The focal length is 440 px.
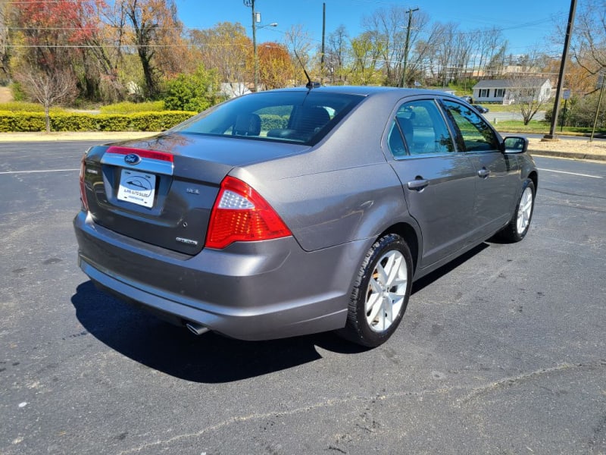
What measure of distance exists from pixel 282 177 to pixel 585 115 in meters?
40.7

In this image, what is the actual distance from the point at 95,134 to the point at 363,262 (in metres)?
25.0

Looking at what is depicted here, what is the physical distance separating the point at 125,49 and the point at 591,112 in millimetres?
39288

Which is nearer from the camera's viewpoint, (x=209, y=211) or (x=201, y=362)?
(x=209, y=211)

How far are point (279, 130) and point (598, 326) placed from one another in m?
2.68

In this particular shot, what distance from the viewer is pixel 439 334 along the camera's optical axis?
301cm

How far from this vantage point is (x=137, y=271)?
7.64 feet

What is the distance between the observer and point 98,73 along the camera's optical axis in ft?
125

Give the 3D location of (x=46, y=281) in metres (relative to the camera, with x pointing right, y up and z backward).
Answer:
(-2.21, -0.47, -3.75)

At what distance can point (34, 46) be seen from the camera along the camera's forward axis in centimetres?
3409

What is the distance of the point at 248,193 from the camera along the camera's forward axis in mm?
2029

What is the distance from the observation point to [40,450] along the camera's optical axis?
6.33 ft

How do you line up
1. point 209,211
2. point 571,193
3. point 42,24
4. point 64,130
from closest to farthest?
point 209,211 < point 571,193 < point 64,130 < point 42,24

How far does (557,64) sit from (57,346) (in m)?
72.4

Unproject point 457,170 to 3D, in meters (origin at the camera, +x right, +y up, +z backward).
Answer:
(1.19, 0.44, -3.35)

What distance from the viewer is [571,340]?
2973 mm

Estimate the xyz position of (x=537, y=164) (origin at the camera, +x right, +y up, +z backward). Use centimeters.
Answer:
(716, 193, -1330)

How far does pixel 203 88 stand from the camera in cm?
3281

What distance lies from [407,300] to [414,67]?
67755 millimetres

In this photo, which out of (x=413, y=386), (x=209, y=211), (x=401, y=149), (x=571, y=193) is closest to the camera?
(x=209, y=211)

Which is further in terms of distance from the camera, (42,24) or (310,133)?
(42,24)

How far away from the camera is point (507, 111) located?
210ft
